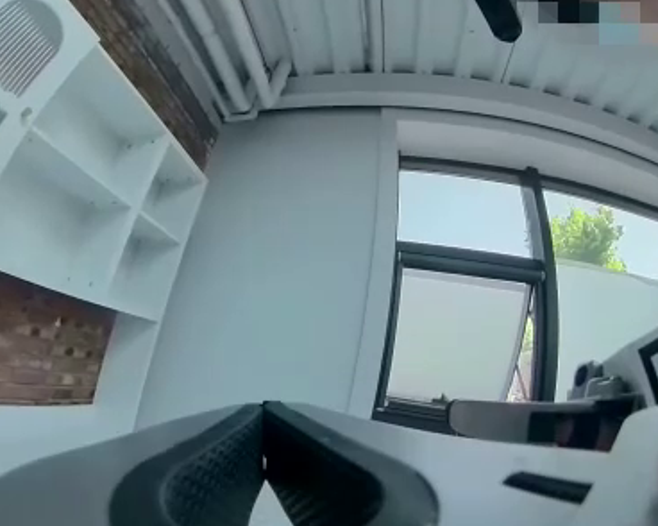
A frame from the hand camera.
which is nearer, the spot at [215, 365] or the spot at [75, 50]
Format: JSON
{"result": "spot at [75, 50]"}
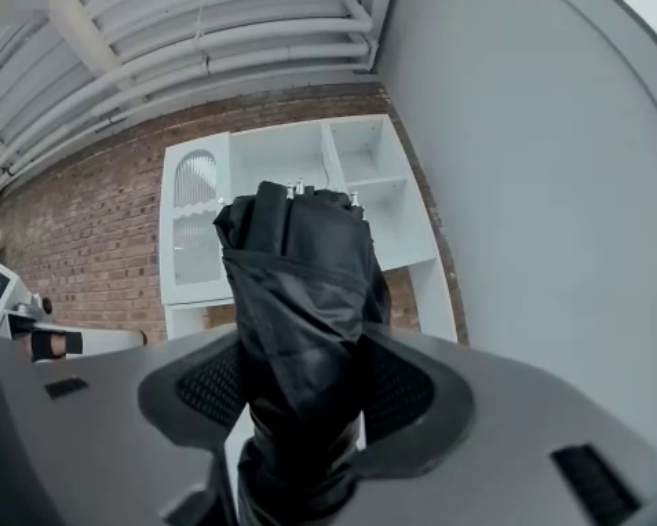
which is nearer, the spot at [234, 223] or the spot at [294, 114]
Format: JSON
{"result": "spot at [234, 223]"}
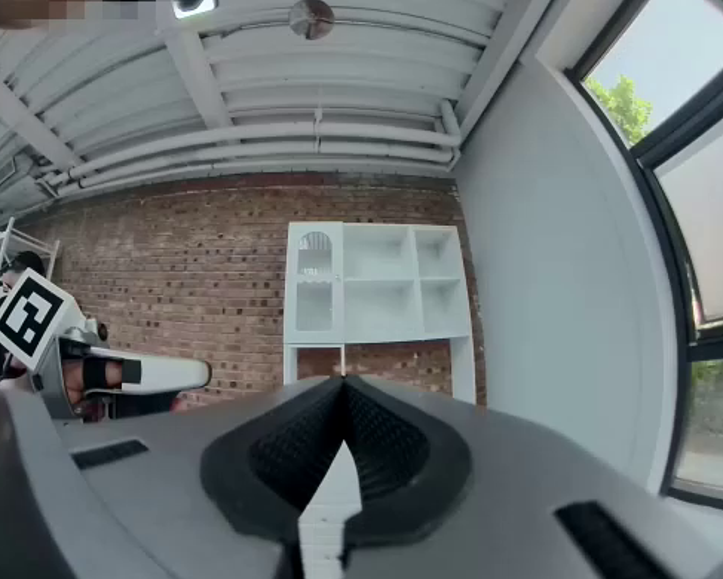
which is nearer, the spot at [447, 187] or the spot at [512, 195]
Format: JSON
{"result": "spot at [512, 195]"}
